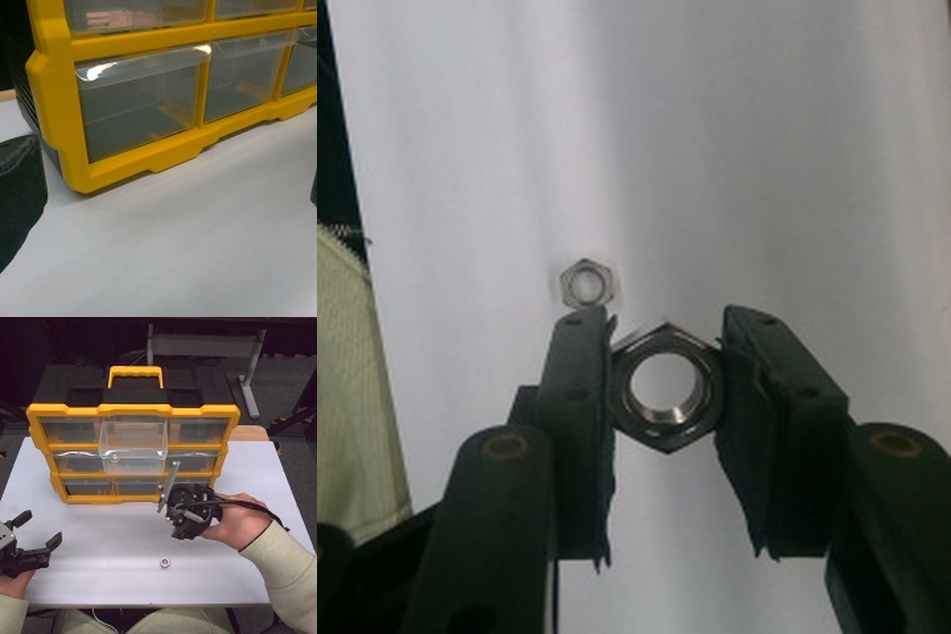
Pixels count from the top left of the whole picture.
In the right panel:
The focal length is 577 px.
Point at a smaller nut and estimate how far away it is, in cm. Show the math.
Location: (590, 281)
Endpoints: (560, 285), (613, 280)
Apparent size = sqrt((613 - 560)^2 + (285 - 280)^2) = 53 px
Actual size ≈ 2.2 cm
Distance = focal length * actual size / apparent size = 577 * 2.2 / 53 = 24.0 cm
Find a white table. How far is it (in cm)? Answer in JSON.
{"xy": [651, 130], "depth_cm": 24.3}
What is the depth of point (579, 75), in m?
0.24
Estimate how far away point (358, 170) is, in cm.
23.9
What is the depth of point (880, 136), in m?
0.25
